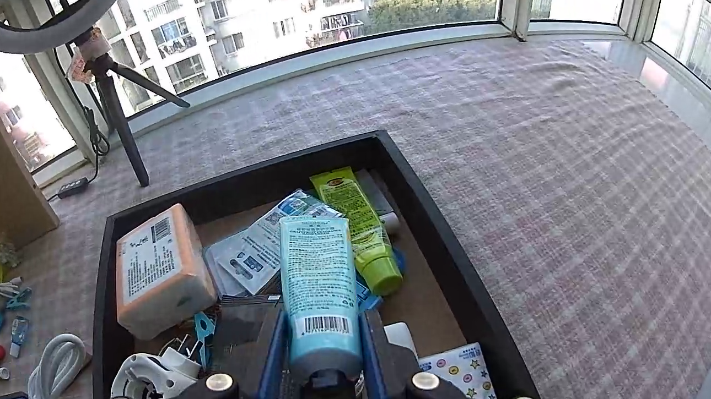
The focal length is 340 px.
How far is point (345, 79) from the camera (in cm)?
50.9
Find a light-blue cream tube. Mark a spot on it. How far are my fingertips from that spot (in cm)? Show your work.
Where the fingertips would meet: at (324, 322), depth ≈ 12.9 cm
Light-blue cream tube: at (316, 246), depth ≈ 13.5 cm
Ahead = object depth − fingertip depth = 13.5 − 12.9 = 0.6 cm
Right of the fingertips ≈ -0.3 cm
Down from the fingertips ≈ -3.0 cm
Total distance = √(ahead² + right² + down²) = √(0.6² + (-0.3)² + (-3.0)²) = 3.1 cm
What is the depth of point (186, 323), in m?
0.269
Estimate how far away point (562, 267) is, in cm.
27.2
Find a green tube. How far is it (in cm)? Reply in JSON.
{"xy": [337, 187], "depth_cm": 33.2}
